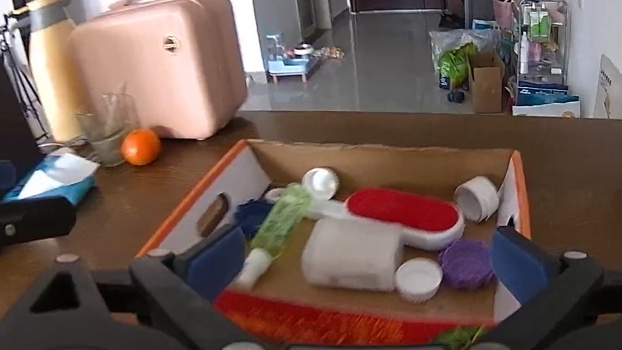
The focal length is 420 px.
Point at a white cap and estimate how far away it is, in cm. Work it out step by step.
Position in the image: (417, 280)
Edges: (394, 280), (442, 280)
Apparent span = 442 − 394 = 48 px
True span ≈ 4.3 cm
Depth = focal length × true span ÷ apparent span = 420 × 4.3 ÷ 48 = 37.6 cm
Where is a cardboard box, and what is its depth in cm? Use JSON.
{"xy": [520, 176], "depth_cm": 38.9}
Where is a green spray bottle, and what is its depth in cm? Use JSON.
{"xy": [283, 221], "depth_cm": 42.0}
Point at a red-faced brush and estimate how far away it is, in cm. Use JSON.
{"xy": [401, 210], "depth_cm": 42.4}
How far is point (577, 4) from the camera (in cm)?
171.8
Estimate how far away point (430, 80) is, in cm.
292.0
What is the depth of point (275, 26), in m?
3.20
